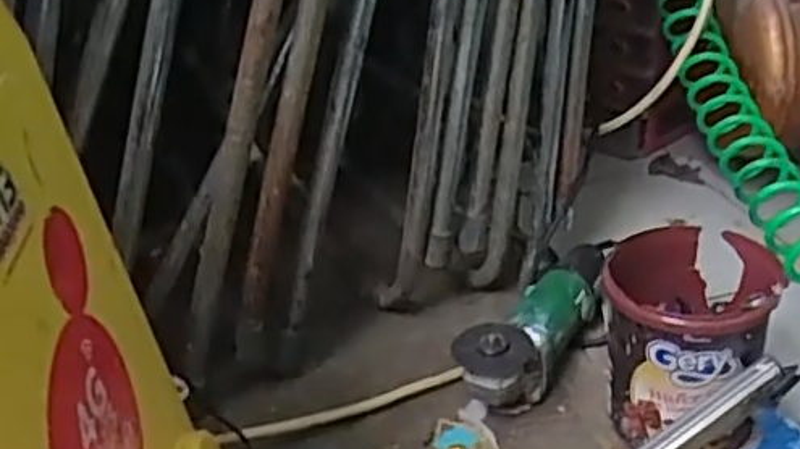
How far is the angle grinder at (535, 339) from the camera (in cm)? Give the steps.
Opposite edges: (455, 362), (603, 250)
Real span ≈ 17.9 cm
Span in the image = √((603 - 455)² + (362 - 250)²) = 186 px
Focal length ≈ 930 px
Depth = focal length × real span / span in the image = 930 × 17.9 / 186 = 89.5 cm
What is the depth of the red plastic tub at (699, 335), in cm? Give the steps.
Opposite edges: (635, 233), (635, 447)
Real span ≈ 18.3 cm
Span in the image = 447 - 233 = 214 px
Depth = focal length × real span / span in the image = 930 × 18.3 / 214 = 79.5 cm
